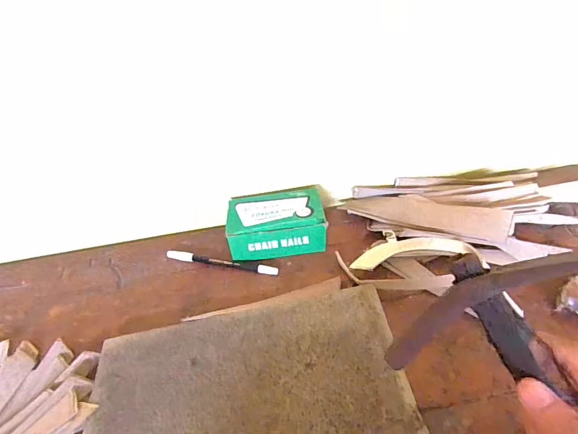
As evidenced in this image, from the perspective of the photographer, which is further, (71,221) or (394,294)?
(71,221)

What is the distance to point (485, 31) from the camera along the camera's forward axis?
613 millimetres

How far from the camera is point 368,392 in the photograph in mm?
349

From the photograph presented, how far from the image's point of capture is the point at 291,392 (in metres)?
0.357

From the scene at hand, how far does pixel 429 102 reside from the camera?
0.701 metres

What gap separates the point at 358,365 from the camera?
367mm

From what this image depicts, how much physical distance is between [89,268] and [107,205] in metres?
0.888

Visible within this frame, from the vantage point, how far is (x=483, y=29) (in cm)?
61.3

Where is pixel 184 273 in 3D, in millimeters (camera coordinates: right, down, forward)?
(-129, 71, 483)

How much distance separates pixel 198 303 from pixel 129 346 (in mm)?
86

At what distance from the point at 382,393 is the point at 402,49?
580 millimetres

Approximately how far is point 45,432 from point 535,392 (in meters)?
0.387

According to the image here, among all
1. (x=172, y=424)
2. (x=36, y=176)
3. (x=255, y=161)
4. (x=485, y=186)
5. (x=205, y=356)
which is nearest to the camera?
(x=172, y=424)

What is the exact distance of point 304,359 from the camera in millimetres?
377

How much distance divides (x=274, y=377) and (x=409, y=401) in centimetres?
12.4

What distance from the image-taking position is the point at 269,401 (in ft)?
1.159

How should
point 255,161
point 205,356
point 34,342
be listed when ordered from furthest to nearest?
point 255,161 > point 34,342 > point 205,356

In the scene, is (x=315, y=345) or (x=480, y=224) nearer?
(x=315, y=345)

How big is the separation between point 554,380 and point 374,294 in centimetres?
22.3

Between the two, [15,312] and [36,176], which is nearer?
[15,312]

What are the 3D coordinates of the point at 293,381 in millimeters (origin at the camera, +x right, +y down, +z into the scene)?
(5, 154, 363)

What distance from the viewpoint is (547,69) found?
22.80 inches

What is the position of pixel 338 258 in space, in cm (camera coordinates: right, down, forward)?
(6.1, 5.0, 46.5)
